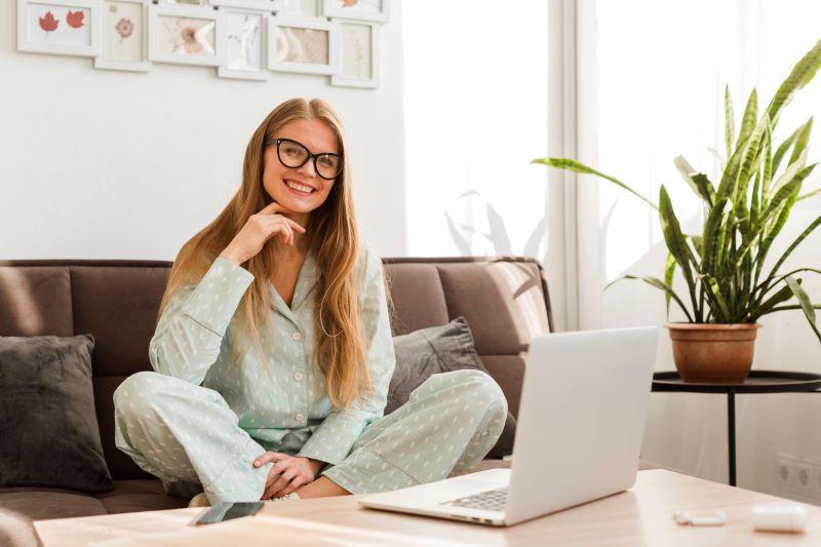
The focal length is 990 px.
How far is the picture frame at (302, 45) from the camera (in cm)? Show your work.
Opposite edges: (267, 45), (336, 45)
Physical size across the line of sight ~ 21.0 cm
Apparent size = 336 - 267 = 69 px
Depth = focal length * physical size / apparent size = 990 * 21.0 / 69 = 301.3 cm
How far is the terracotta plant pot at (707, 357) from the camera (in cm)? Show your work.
Opposite edges: (666, 325), (760, 327)
Physical size across the line of sight ~ 24.1 cm
Apparent size = sqrt((760 - 666)**2 + (327 - 325)**2) = 94 px
Depth = focal length * physical size / apparent size = 990 * 24.1 / 94 = 253.8 cm
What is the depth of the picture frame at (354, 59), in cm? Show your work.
Opposite edges: (355, 22), (355, 88)
Physical size across the line of sight ~ 20.7 cm
Apparent size = 88 - 22 = 66 px
Depth = focal length * physical size / apparent size = 990 * 20.7 / 66 = 310.5 cm
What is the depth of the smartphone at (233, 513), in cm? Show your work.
Opposite edges: (196, 519), (264, 505)
Physical size across the line of sight ~ 8.7 cm
Apparent size = sqrt((264 - 196)**2 + (519 - 505)**2) = 69 px
Depth = focal length * physical size / apparent size = 990 * 8.7 / 69 = 124.8 cm
